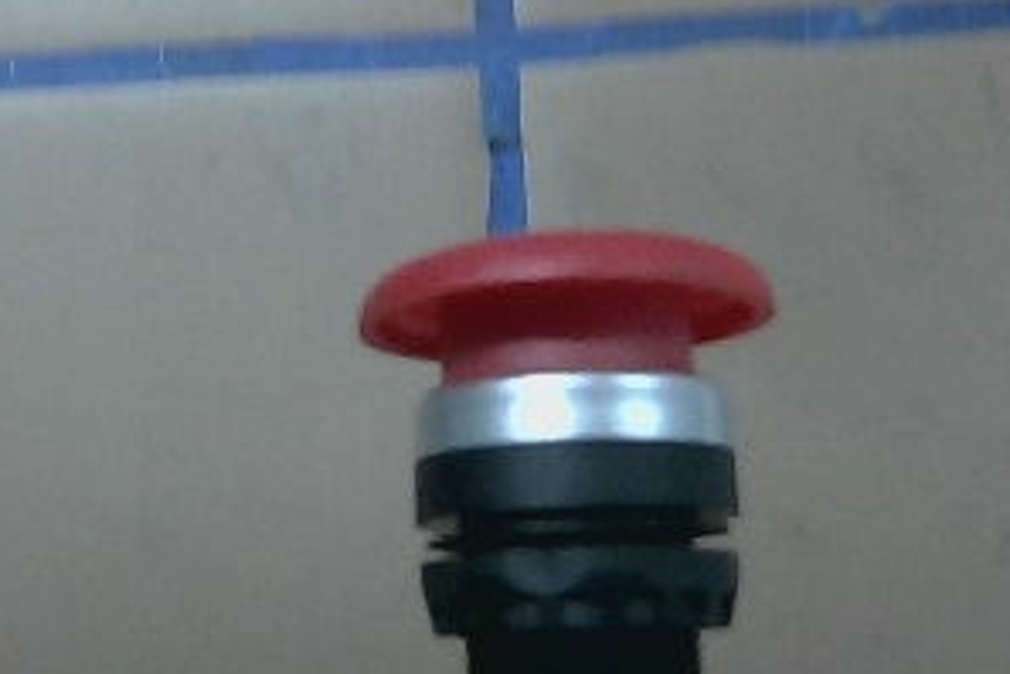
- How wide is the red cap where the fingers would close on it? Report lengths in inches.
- About 0.5 in
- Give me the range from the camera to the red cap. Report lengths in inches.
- About 5.7 in
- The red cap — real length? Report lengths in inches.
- About 1.5 in
